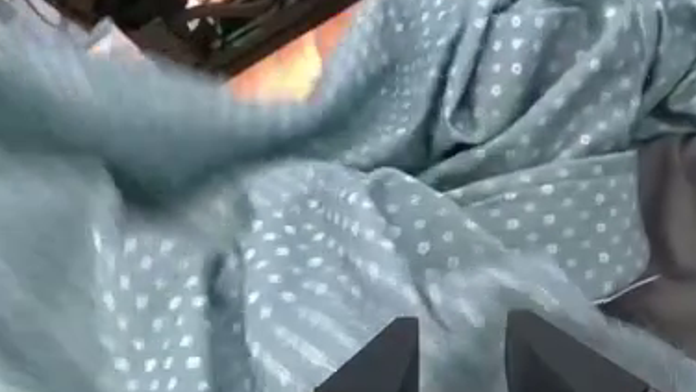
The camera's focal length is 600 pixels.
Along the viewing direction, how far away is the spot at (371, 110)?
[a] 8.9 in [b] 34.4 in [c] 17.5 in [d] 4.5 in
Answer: [a]
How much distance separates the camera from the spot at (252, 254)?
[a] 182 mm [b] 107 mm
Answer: [a]
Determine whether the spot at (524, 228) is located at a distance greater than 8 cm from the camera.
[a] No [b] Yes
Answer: [b]
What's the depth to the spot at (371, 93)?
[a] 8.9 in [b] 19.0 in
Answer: [a]
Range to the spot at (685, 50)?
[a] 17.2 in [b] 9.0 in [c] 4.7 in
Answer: [b]
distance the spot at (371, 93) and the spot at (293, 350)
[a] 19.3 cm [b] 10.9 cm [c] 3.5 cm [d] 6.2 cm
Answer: [b]
